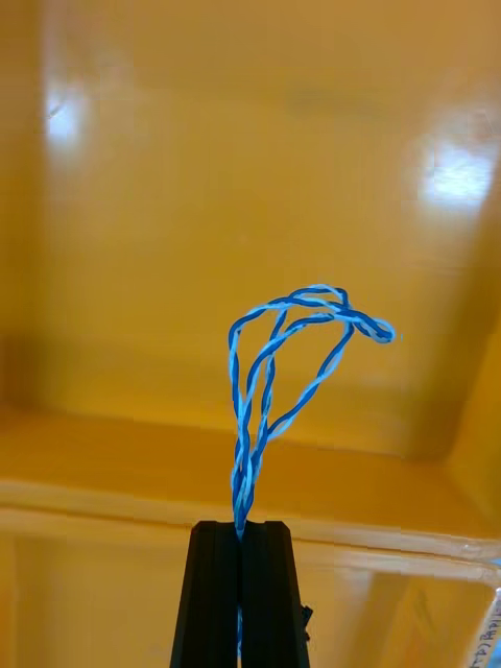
Does the gap between the lens and the spot at x=436, y=461 exceed 40 centimetres?
A) No
B) Yes
Answer: A
Does the gap between the lens and the spot at x=215, y=270 exceed 10 centimetres?
A) Yes
B) No
Answer: A
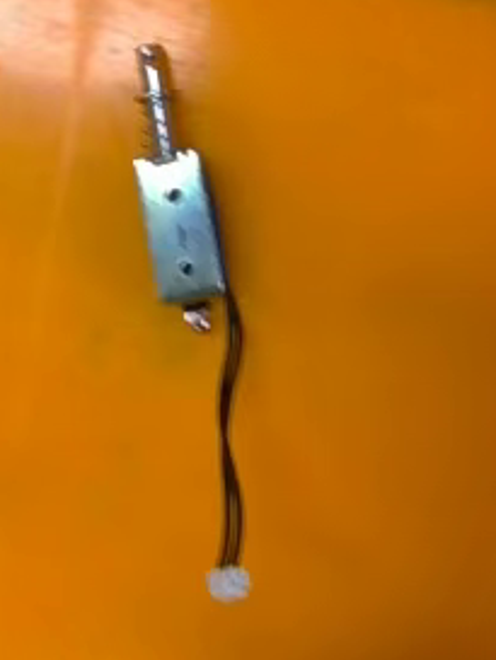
Does the gap between the lens and the spot at x=337, y=175 exceed 34 centimetres?
A) Yes
B) No
Answer: B
Does the gap between the lens and the spot at x=494, y=455 exceed 30 centimetres?
A) Yes
B) No
Answer: B
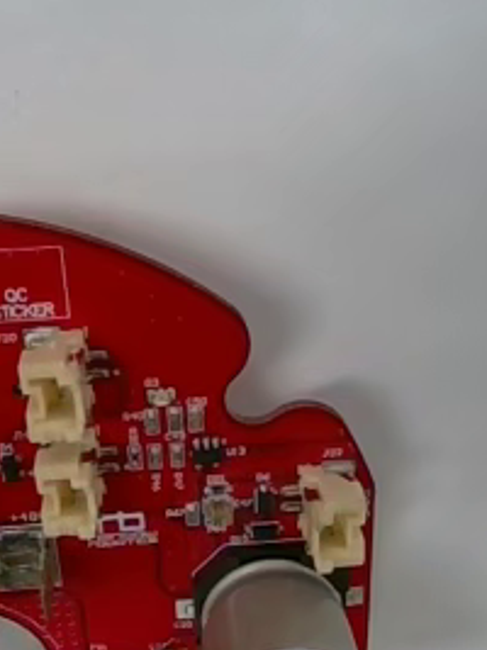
Does the gap between the lens and the spot at x=383, y=463 exceed 20 centimetres?
A) Yes
B) No
Answer: B
Does the gap between the lens and the spot at x=25, y=446 exceed 20 centimetres?
A) Yes
B) No
Answer: B
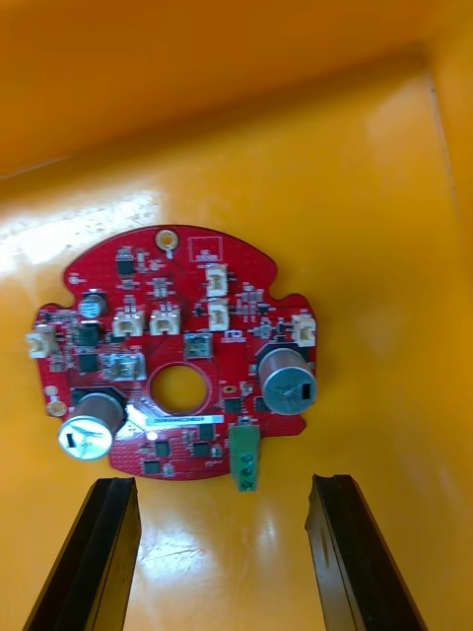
Does the gap between the lens and the spot at x=218, y=368 exceed 7 centimetres?
A) No
B) Yes
Answer: B
Does the gap between the lens and the spot at x=391, y=391 exceed 7 centimetres?
A) Yes
B) No
Answer: A
